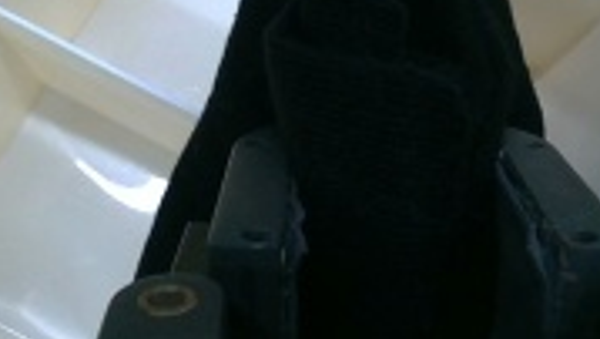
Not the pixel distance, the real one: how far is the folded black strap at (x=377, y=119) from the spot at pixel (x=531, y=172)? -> I get 0.02 m.
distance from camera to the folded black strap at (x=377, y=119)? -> Somewhere near 0.08 m.
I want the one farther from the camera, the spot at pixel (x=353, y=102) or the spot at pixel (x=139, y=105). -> The spot at pixel (x=139, y=105) sits farther back.
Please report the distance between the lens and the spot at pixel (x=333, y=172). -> 0.08 m, roughly.
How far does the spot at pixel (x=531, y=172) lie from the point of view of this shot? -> Its depth is about 0.09 m.
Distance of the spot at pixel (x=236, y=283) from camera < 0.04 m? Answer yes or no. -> No.
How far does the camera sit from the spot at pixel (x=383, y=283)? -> The depth is 0.08 m.
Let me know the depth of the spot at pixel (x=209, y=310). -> Close to 0.07 m.
